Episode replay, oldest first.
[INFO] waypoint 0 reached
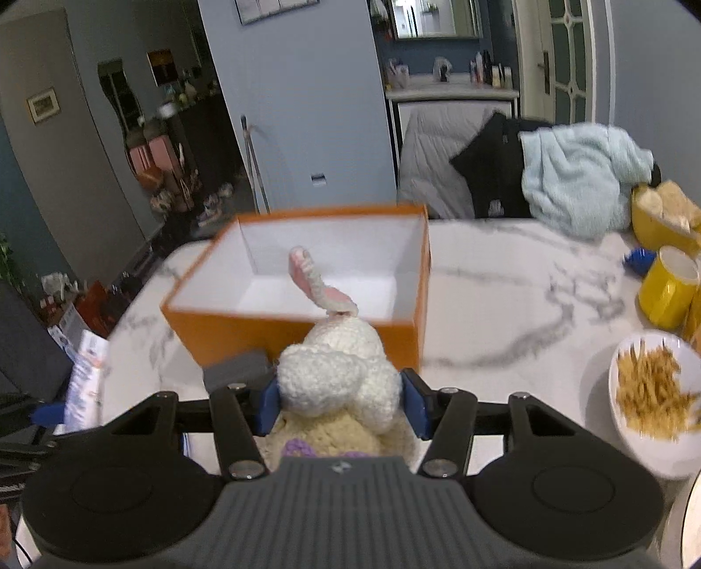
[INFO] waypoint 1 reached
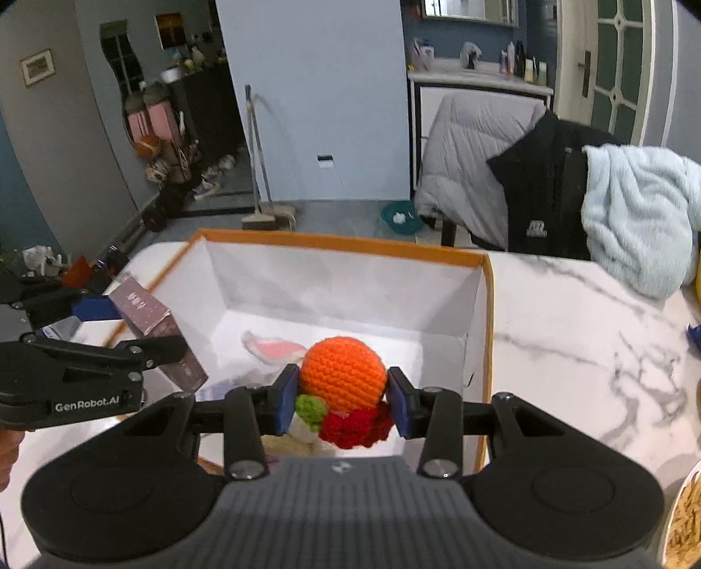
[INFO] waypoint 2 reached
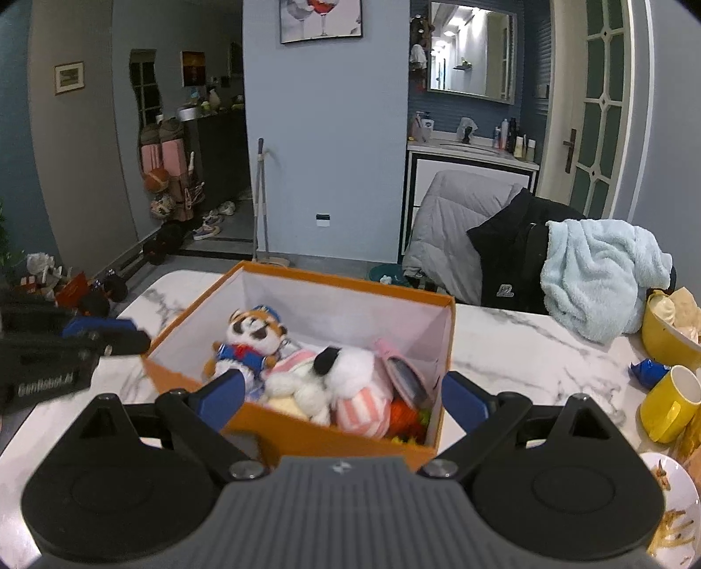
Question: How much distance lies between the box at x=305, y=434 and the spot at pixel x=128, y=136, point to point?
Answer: roughly 278.2 centimetres

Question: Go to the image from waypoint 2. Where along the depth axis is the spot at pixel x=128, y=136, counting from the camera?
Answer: roughly 199.5 centimetres

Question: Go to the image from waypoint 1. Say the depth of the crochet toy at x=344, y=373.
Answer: roughly 12.3 centimetres

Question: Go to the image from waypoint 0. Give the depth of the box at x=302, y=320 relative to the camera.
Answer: roughly 29.1 centimetres

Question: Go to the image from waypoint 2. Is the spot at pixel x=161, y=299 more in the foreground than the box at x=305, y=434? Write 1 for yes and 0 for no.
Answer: 0

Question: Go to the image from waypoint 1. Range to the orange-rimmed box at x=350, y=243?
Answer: roughly 29.1 centimetres

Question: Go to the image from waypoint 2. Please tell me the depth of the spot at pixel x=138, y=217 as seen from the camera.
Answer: roughly 228.7 centimetres

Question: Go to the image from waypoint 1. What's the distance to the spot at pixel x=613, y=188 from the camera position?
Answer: roughly 38.3 centimetres

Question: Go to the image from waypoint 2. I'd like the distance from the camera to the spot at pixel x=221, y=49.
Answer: roughly 280.1 centimetres

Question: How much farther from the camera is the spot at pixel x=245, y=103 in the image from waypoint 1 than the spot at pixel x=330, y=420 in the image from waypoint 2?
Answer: 120.5 centimetres

